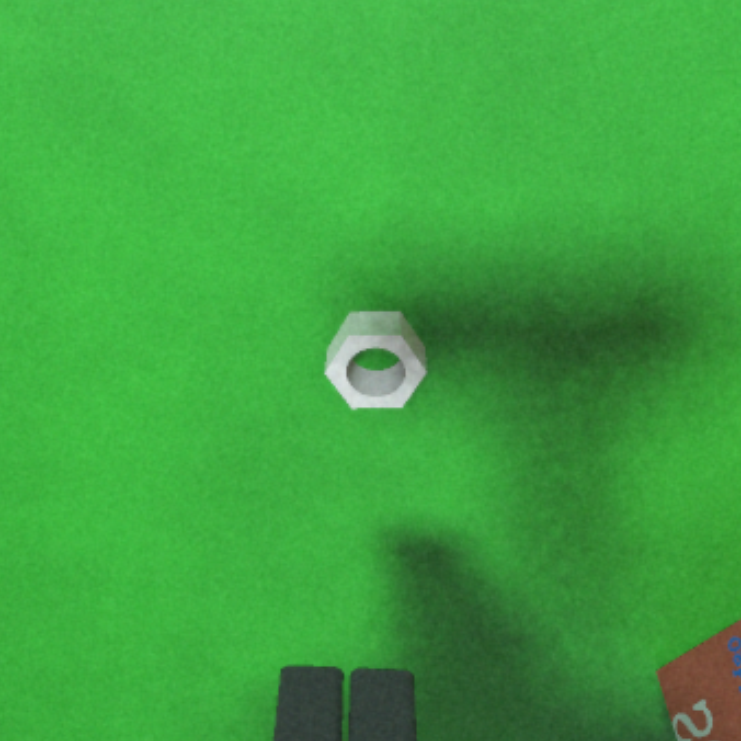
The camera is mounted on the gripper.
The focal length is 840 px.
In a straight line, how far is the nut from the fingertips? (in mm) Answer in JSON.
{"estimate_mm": 82}
